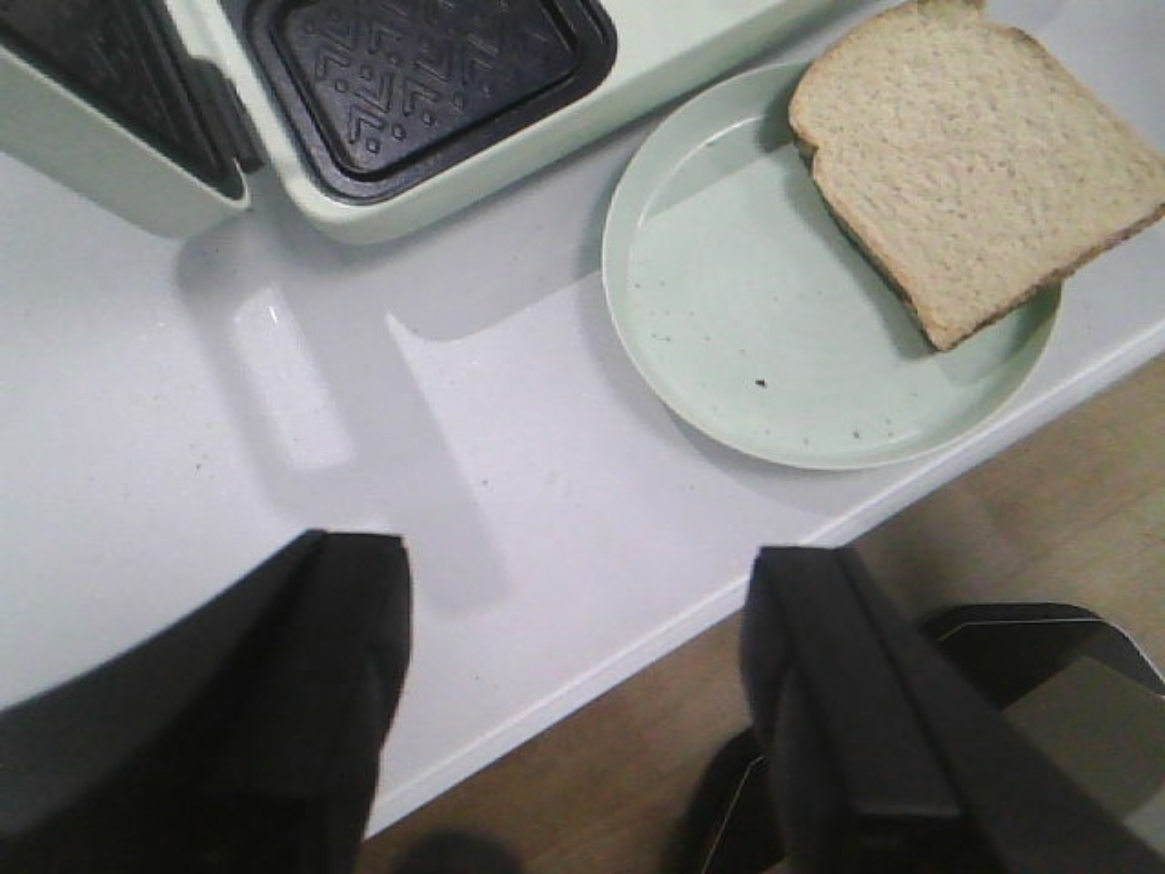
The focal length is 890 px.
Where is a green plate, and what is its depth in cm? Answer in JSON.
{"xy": [758, 323], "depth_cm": 38.0}
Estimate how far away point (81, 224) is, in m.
0.429
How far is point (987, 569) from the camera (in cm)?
106.5
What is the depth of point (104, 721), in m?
0.071
